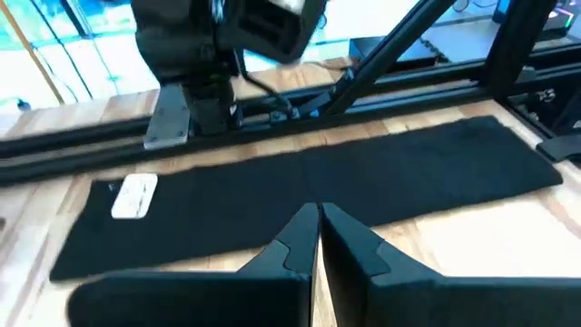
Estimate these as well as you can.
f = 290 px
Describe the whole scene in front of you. A long dark cloth lies across a light wooden surface, with a small white rounded object resting near its left end. Behind it are black metal rails and some dark mechanical equipment, with a bright area in the background. Your dark gripper fingers are visible at the bottom of the view.
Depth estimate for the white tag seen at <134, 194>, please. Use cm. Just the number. 31.5
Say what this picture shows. A small white object sits on a dark cloth laid over a wooden surface, with black rails and equipment behind it and dark gripper fingers in the foreground.
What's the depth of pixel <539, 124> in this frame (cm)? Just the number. 34.0
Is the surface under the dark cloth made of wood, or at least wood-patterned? Yes, it looks like wood.
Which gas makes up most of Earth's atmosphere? Nitrogen.
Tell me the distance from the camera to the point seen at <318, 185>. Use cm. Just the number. 30.4
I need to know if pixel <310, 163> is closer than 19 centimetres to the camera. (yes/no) no
